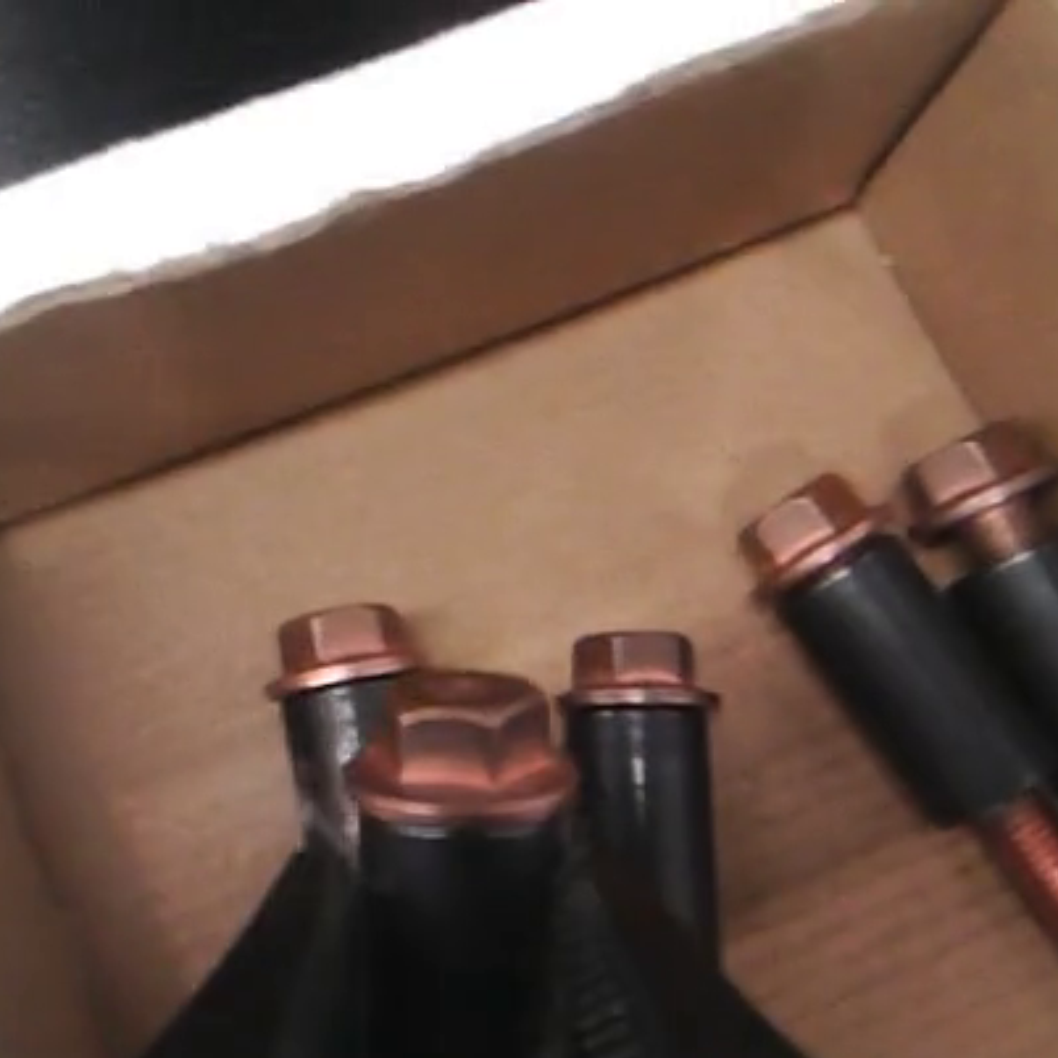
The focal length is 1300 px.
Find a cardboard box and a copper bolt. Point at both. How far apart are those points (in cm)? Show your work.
Cardboard box: pixel (493, 401), depth ≈ 17.7 cm
Copper bolt: pixel (343, 643), depth ≈ 16.0 cm
Offset across the image ≈ 3.8 cm
Depth offset = 17.7 - 16.0 = 1.7 cm
Straight-line distance = √(offset across the image² + depth offset²) = √(3.8² + 1.7²) = 4.2 cm
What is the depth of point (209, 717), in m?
0.167
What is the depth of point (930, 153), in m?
0.164
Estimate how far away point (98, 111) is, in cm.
19.2
